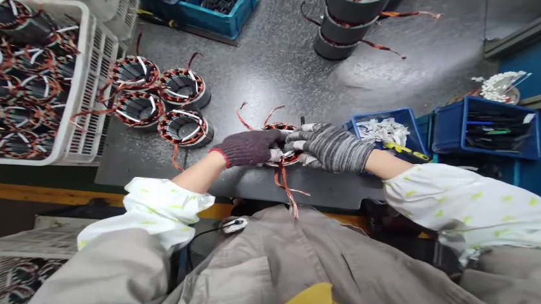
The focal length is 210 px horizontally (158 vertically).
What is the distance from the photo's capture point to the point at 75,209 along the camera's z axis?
1194mm

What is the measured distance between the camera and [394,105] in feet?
2.000

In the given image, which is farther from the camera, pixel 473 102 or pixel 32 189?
pixel 32 189

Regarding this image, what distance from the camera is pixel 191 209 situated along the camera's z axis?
26.0cm

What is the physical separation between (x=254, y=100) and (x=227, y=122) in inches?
4.32

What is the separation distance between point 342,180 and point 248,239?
0.331 meters

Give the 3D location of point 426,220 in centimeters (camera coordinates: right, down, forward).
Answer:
(21.6, 12.6, 28.8)

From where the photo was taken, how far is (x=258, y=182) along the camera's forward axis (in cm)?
57.2

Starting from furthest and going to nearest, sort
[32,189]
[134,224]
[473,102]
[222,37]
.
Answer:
1. [32,189]
2. [222,37]
3. [473,102]
4. [134,224]

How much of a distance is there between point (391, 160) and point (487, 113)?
1.201 ft

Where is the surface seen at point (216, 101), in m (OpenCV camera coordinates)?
(-0.151, -0.187, 0.580)

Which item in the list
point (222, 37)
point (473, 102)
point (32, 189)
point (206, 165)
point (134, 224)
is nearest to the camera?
point (134, 224)

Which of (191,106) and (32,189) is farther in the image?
(32,189)

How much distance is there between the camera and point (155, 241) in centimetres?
22.2

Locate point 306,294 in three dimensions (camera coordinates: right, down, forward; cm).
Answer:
(3.0, 15.7, 16.4)

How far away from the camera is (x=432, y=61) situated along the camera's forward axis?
0.626m

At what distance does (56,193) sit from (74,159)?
1.154m

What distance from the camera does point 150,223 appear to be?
0.749 feet

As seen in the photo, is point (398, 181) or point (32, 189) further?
point (32, 189)

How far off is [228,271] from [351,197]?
436mm

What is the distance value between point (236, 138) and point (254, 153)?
0.043 metres

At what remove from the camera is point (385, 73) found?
61.9 centimetres

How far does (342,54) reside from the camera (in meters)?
0.596
